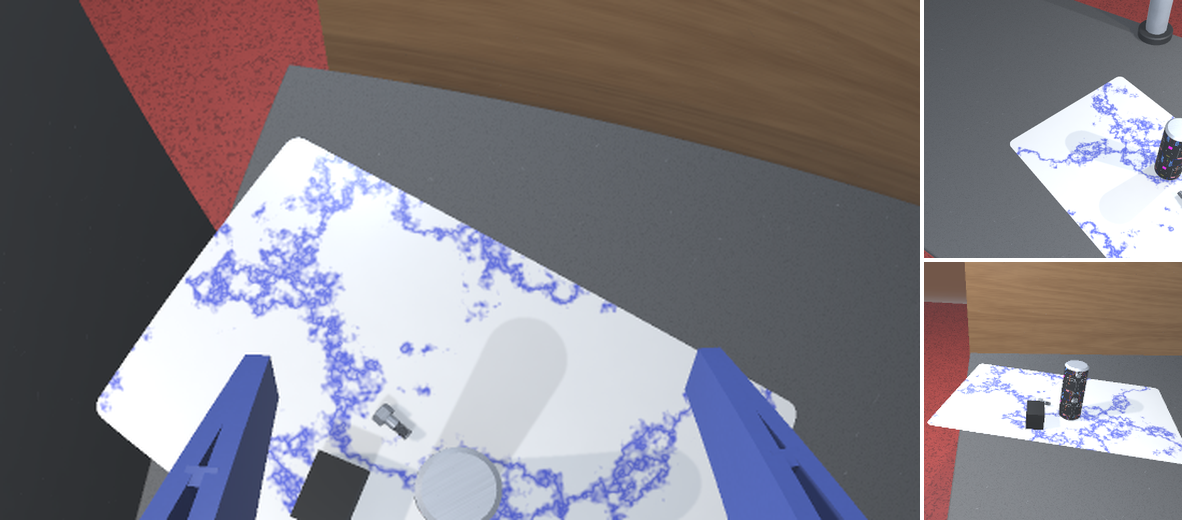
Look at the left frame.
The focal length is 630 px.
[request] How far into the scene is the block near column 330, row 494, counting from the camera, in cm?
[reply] The distance from the camera to the block near column 330, row 494 is 43.6 centimeters.
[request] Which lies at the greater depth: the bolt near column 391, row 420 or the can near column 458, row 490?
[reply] Between the can near column 458, row 490 and the bolt near column 391, row 420, the one that lies farther from the camera is the bolt.
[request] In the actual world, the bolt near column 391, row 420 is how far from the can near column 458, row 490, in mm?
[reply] The can near column 458, row 490 lies at a distance from the bolt near column 391, row 420 of about 142 millimeters.
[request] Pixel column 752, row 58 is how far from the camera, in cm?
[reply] From the lens, pixel column 752, row 58 is about 65.2 centimeters away.
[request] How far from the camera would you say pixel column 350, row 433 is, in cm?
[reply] The camera sees pixel column 350, row 433 at a depth of 49.3 centimeters.
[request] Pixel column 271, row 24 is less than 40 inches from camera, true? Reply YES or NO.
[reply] NO
